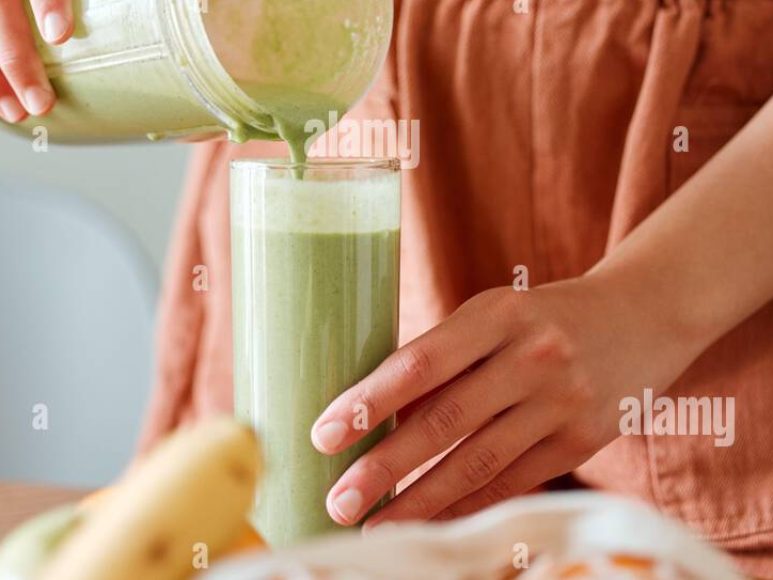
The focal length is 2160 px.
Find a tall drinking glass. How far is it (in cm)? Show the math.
Location: (310, 317)
Opposite edges: (287, 543), (324, 162)
Size in pixels = √((324 − 287)² + (543 − 162)²) = 383 px
Actual size ≈ 16.1 cm
Depth = focal length × actual size ÷ size in pixels = 2160 × 16.1 ÷ 383 = 90.8 cm
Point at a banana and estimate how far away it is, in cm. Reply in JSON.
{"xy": [159, 517], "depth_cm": 64.1}
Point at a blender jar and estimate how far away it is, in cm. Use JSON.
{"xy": [219, 6], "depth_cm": 91.8}
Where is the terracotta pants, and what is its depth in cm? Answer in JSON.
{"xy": [588, 158], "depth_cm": 111.8}
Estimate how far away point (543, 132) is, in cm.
111.0
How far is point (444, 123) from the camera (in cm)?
114.0
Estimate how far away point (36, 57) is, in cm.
98.3
